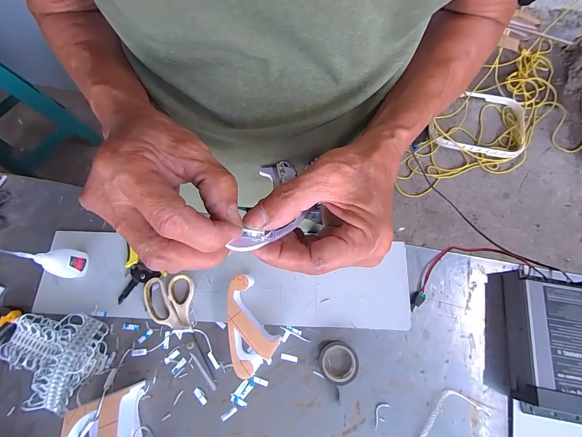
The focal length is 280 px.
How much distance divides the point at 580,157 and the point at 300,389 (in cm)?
170.2

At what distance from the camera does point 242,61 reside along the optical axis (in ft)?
0.763

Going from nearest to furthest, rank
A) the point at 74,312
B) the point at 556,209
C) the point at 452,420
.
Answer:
1. the point at 452,420
2. the point at 74,312
3. the point at 556,209

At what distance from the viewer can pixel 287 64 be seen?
0.231m

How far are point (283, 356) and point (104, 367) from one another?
0.277 metres

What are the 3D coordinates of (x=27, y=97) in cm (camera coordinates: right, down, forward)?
(-112.5, -51.4, 118.1)

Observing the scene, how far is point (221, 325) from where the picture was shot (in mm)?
439

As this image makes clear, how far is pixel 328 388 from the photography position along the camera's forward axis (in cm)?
40.6

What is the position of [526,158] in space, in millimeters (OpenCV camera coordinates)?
(1123, -285, 1320)

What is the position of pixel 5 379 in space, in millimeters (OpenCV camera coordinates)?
(-435, 246, 422)

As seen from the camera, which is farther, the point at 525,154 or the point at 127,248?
the point at 525,154

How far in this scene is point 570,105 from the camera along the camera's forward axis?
4.379 ft

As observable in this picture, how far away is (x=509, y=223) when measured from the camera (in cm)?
125.6

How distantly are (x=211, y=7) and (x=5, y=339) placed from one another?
1.860 ft

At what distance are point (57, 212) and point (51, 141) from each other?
3.873 ft

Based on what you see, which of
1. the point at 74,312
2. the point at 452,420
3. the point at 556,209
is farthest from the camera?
the point at 556,209

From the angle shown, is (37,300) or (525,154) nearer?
(37,300)

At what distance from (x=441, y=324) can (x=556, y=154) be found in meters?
1.422

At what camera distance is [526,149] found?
1.332m

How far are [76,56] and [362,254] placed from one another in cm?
32.2

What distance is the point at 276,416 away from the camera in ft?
1.322

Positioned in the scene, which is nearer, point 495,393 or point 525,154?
point 495,393

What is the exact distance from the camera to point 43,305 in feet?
1.480
